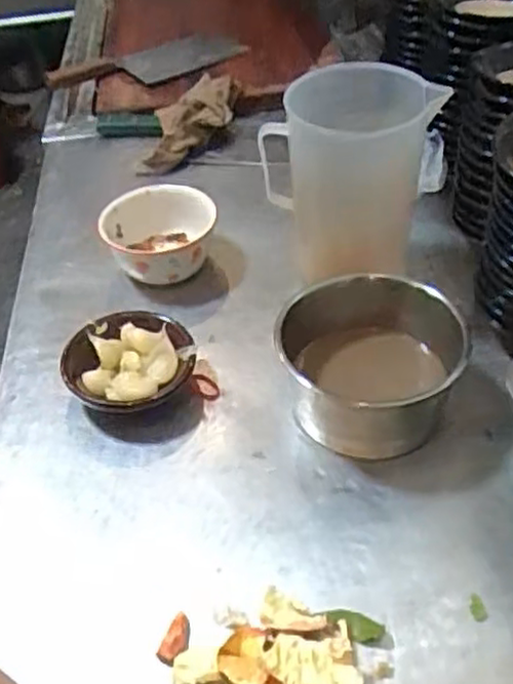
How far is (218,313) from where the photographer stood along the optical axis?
0.769m

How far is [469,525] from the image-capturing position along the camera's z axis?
1.858 feet

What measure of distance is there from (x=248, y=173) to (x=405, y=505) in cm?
52.5

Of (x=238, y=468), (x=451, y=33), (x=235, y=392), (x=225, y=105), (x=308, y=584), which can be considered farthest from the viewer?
(x=225, y=105)

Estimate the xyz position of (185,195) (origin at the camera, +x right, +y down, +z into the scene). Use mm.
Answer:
(-79, -163, 802)

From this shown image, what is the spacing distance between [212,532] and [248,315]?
0.839 feet

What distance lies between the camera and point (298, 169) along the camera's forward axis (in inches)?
28.37

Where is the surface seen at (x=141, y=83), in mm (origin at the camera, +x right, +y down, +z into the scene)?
(-179, -400, 1112)

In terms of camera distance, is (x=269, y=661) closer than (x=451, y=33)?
Yes

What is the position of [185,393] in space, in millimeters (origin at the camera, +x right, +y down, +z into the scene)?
(-67, 48, 685)

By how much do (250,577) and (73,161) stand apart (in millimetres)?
691

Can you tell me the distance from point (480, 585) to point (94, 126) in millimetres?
803

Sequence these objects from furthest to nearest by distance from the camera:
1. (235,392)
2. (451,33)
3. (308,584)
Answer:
1. (451,33)
2. (235,392)
3. (308,584)

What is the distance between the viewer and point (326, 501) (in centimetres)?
59.3

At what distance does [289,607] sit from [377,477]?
0.143m

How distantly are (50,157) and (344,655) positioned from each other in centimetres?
81.4

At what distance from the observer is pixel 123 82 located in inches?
44.28

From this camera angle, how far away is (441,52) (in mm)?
784

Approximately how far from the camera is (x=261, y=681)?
0.466m

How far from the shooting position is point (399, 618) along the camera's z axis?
516mm

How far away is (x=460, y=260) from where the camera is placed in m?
0.808

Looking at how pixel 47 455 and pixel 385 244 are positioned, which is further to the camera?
pixel 385 244

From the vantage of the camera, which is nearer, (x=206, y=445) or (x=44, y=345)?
(x=206, y=445)
